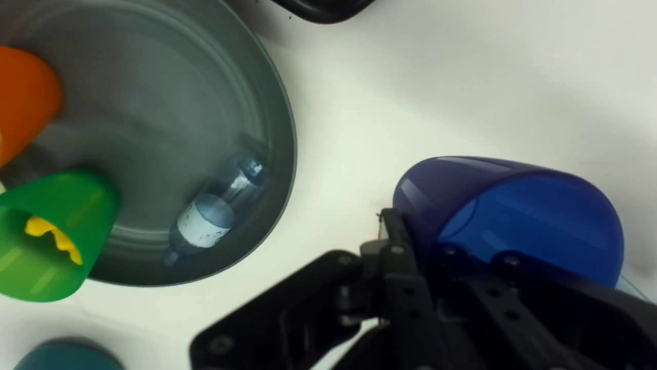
Q: For this image, determine the depth of the surface at (58, 108).
A) 41 cm
B) 27 cm
C) 93 cm
D) 61 cm
A: B) 27 cm
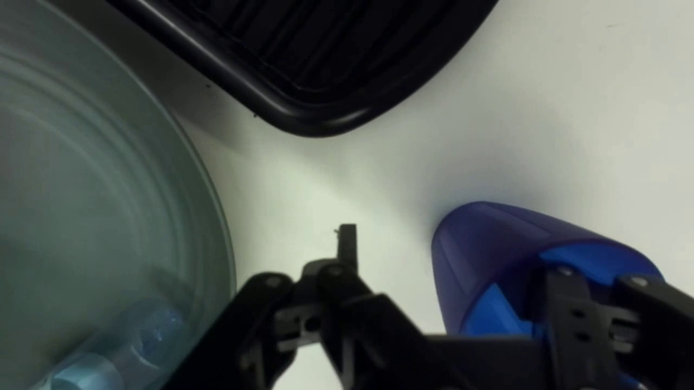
Q: For this image, determine the depth of the surface at (201, 299).
A) 20 cm
B) 11 cm
A: A) 20 cm
